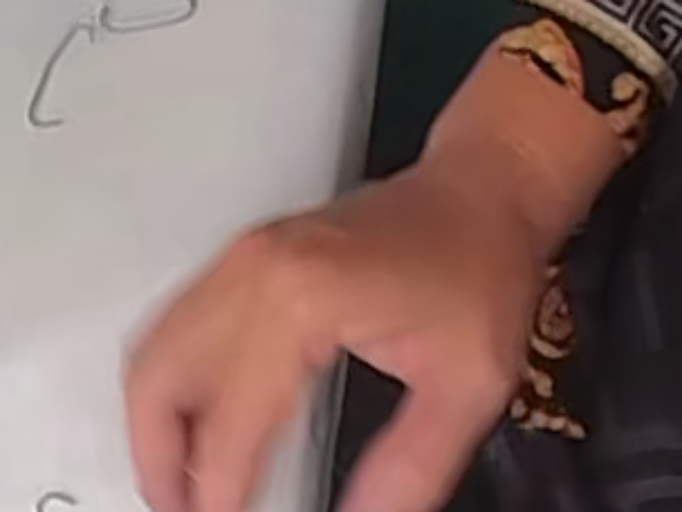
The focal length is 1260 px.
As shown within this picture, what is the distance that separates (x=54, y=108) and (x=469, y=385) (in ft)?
0.68

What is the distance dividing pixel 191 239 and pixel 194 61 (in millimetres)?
65

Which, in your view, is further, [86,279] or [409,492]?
[86,279]

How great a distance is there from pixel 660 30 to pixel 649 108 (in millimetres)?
21

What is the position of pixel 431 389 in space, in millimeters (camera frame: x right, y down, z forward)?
(22, 32, 298)

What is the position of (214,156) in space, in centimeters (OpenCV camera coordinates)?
(-4.3, -3.4, 42.8)

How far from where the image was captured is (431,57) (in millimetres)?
1561

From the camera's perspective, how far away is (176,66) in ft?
1.44

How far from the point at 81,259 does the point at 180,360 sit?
120mm

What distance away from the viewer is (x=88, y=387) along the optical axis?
0.40 m

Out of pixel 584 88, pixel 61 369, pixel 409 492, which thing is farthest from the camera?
pixel 61 369

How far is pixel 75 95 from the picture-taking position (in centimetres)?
43.8

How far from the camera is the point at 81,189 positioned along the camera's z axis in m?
0.43

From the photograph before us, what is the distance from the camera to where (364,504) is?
290 mm

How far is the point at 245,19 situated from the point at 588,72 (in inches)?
5.93

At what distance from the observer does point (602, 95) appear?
13.31 inches

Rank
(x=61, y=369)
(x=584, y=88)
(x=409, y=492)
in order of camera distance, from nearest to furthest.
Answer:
(x=409, y=492) → (x=584, y=88) → (x=61, y=369)

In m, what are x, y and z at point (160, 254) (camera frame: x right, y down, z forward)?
(-0.060, 0.000, 0.417)

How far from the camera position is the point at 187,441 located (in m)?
0.32

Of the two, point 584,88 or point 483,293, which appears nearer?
point 483,293

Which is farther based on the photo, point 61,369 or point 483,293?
point 61,369

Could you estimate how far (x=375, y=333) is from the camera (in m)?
0.30

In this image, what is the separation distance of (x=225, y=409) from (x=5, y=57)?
192 millimetres
